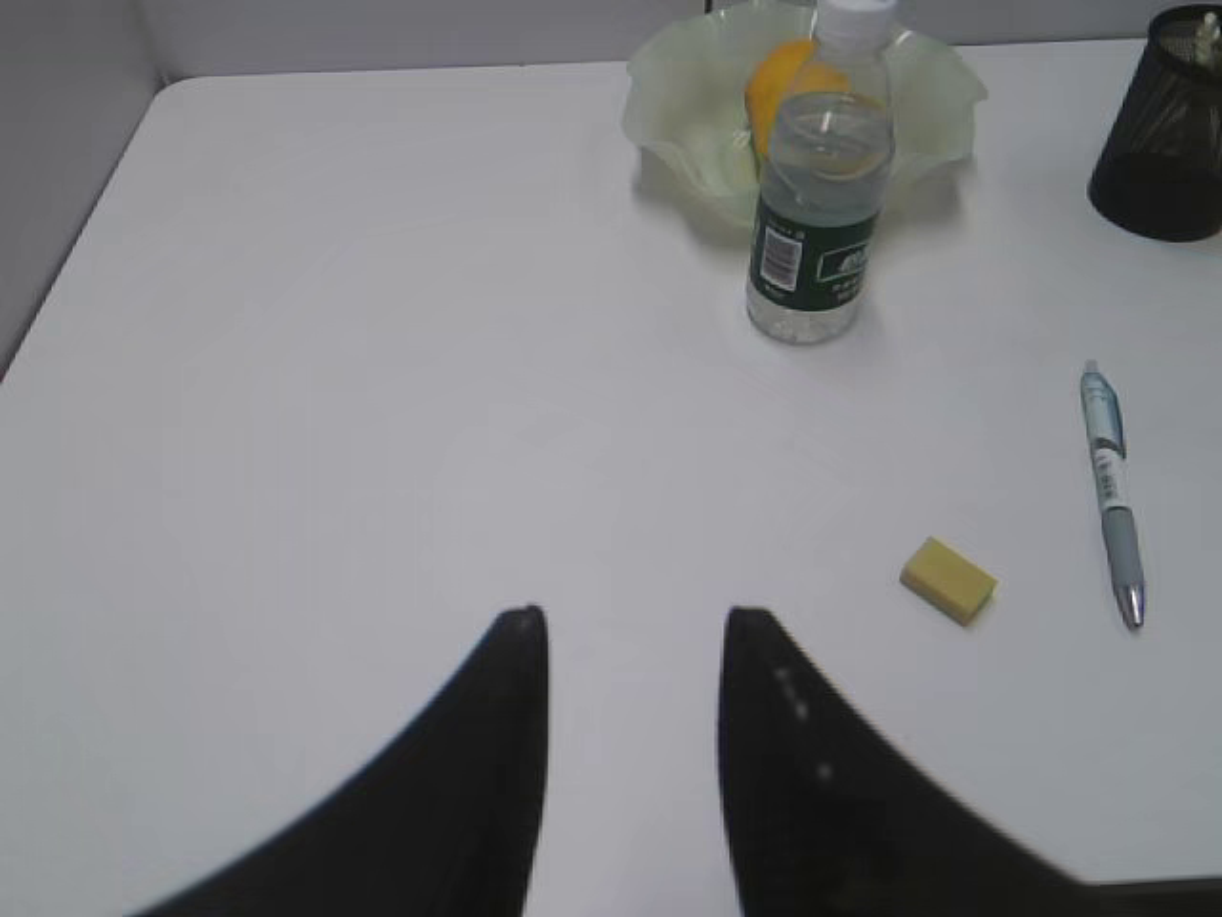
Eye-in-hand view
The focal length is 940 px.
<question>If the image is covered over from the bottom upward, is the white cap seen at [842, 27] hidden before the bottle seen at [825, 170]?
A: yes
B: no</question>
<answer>B</answer>
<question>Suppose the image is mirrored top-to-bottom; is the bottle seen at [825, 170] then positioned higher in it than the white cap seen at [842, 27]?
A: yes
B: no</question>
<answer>A</answer>
